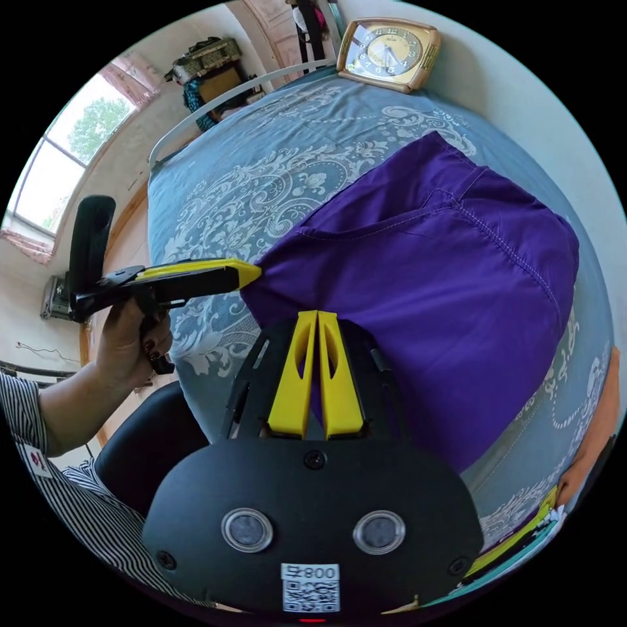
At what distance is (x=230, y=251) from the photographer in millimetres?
341

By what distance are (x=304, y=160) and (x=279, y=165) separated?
0.214 ft

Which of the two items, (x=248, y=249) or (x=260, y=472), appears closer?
(x=260, y=472)

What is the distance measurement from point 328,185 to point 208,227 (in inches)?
11.85

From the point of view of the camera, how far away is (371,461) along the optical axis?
0.045m

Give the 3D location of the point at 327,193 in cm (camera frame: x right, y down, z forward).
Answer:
(2.1, -25.4, 32.0)

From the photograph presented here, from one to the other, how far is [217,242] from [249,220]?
0.301ft

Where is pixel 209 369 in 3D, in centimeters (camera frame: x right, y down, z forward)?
(-19.6, 9.1, 29.3)

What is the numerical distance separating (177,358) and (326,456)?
39.4 cm

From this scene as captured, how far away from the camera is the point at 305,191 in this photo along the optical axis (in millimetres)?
331

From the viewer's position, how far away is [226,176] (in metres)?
0.385

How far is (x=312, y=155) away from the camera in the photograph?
1.113ft

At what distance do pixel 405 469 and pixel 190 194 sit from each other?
0.704 meters

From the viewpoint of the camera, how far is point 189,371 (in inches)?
11.87

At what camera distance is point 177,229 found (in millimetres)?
399

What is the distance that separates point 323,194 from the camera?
32.1 centimetres

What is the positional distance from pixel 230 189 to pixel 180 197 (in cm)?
23.1

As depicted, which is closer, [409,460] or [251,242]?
[409,460]

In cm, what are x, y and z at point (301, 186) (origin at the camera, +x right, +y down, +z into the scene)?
(-3.4, -28.7, 33.5)

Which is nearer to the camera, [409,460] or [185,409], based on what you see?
[409,460]

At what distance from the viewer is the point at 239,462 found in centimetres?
4.3
